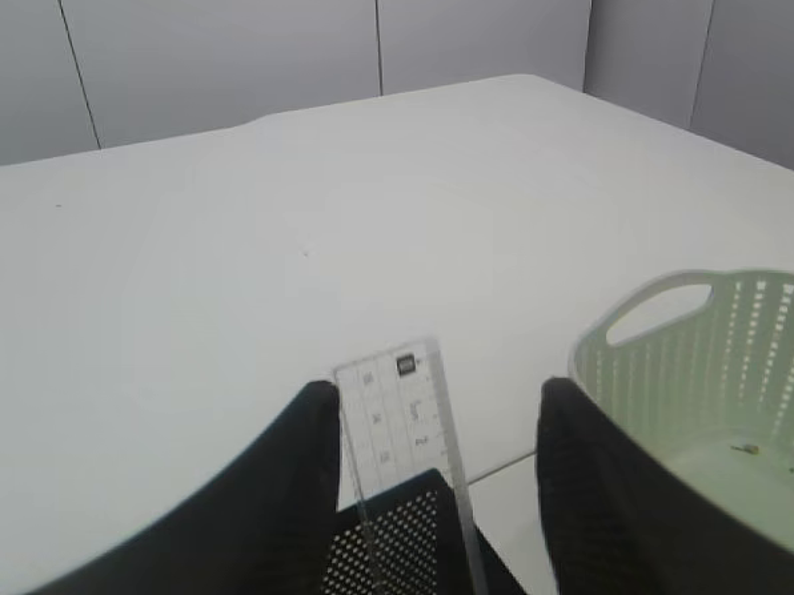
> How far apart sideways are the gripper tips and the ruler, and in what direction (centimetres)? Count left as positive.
+1.0
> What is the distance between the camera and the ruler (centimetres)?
16.9
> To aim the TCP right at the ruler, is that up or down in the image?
down
